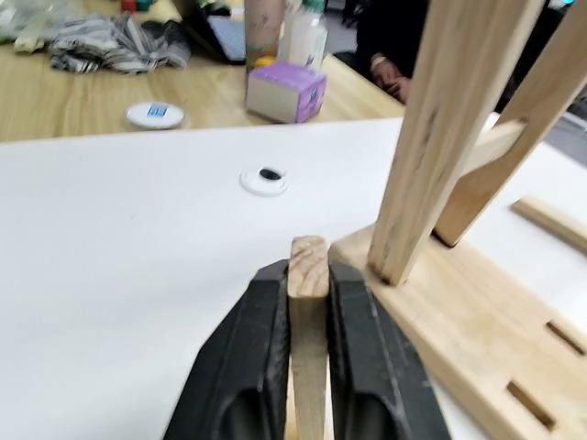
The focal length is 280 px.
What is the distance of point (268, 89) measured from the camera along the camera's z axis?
0.472 metres

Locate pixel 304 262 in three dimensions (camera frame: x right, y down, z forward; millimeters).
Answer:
(1, 7, 87)

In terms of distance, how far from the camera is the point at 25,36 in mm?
507

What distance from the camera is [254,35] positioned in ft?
1.821

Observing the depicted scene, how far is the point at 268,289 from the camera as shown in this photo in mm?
75

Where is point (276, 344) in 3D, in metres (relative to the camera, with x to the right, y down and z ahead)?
(-0.006, 0.023, 0.062)

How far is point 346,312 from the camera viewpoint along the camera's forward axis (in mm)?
66

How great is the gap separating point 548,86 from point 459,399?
230 millimetres

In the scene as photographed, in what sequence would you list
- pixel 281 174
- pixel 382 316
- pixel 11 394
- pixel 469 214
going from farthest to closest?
pixel 281 174 → pixel 469 214 → pixel 11 394 → pixel 382 316

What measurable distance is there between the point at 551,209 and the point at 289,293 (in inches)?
18.92

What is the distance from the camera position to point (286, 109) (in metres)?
0.480

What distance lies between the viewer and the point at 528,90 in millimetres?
198

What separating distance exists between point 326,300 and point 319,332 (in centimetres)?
1.2

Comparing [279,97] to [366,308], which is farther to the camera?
[279,97]

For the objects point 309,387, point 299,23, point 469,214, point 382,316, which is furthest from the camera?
point 299,23

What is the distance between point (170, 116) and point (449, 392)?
503 millimetres

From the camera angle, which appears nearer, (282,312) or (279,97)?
(282,312)

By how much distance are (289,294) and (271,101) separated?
481 millimetres

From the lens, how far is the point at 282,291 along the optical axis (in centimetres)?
7.5

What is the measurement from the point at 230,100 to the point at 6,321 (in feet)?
1.565

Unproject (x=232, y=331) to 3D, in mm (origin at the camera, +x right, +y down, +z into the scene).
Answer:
(-16, 21, 64)

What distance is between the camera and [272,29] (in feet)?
1.789

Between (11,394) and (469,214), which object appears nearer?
(11,394)
